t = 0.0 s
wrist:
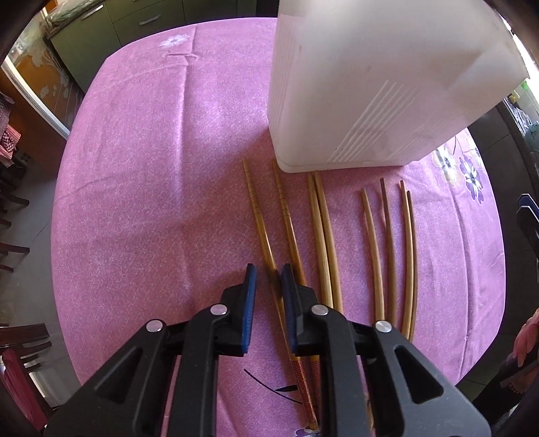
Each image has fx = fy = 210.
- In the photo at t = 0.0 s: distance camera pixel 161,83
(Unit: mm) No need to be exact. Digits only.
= 161
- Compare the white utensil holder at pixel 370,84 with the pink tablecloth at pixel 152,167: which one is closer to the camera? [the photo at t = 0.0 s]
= white utensil holder
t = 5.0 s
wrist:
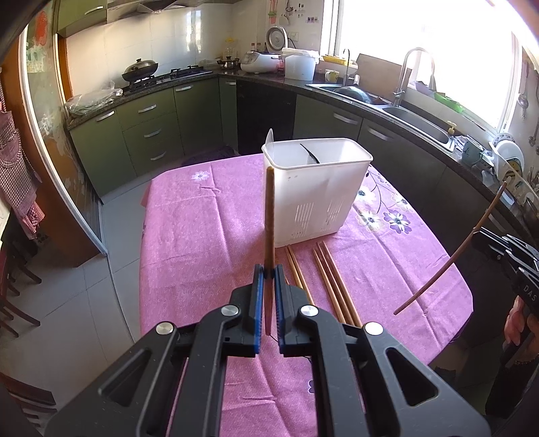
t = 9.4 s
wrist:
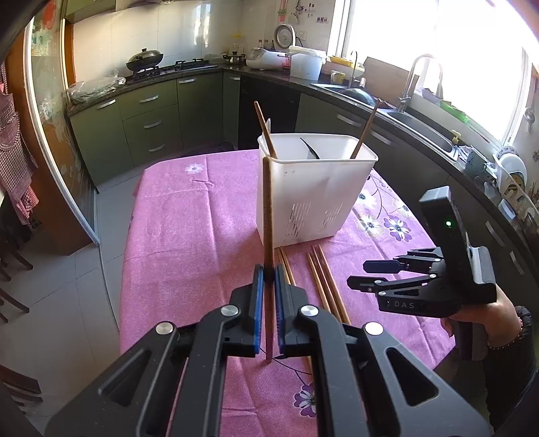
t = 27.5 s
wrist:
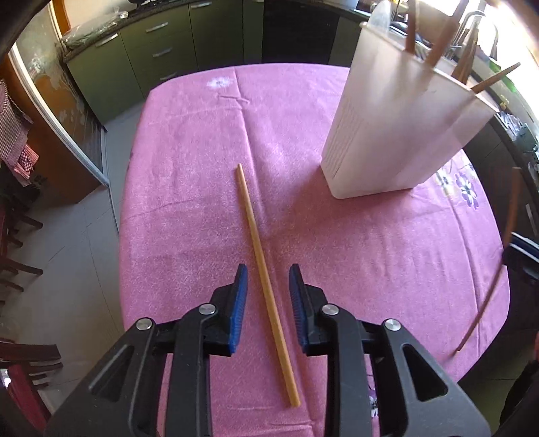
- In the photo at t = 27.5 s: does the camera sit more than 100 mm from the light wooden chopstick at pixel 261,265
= Yes.
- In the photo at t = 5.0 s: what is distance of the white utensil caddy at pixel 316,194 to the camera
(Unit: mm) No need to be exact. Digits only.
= 262
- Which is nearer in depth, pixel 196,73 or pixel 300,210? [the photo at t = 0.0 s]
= pixel 300,210
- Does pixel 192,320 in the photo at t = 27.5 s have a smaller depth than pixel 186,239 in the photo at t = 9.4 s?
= Yes.
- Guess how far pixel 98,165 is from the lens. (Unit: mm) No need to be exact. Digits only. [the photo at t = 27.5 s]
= 934
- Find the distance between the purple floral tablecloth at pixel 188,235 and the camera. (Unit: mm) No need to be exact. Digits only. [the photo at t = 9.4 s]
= 315
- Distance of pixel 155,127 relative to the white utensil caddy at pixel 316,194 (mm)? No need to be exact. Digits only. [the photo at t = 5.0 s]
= 1607
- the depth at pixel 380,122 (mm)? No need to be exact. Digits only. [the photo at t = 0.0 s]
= 86
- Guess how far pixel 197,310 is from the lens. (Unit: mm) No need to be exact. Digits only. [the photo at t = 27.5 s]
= 76
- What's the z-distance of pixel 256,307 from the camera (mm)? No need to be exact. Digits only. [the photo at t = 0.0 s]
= 125
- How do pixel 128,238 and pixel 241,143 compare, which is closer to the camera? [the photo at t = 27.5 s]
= pixel 128,238
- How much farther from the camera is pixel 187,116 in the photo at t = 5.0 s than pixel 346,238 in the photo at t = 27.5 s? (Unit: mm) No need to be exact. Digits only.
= 1290
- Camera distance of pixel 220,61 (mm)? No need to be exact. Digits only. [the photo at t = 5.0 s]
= 1483
